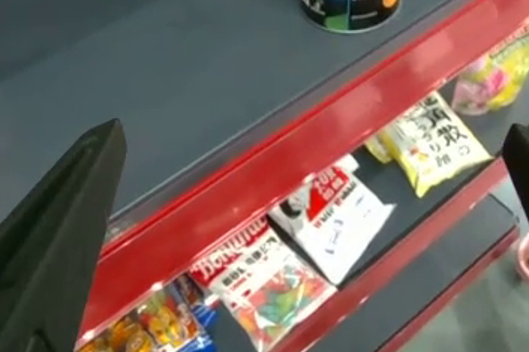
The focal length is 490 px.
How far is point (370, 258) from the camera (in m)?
0.668
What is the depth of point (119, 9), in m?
0.350
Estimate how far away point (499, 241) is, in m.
1.093
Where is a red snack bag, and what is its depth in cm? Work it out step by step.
Pixel: (270, 288)
Opposite edges: (228, 309), (293, 252)
Apparent span = √((293 - 228)² + (309 - 252)²) = 86 px
Real span ≈ 11.0 cm
Distance from the camera = focal length × real span / apparent span = 490 × 11.0 / 86 = 62.7 cm
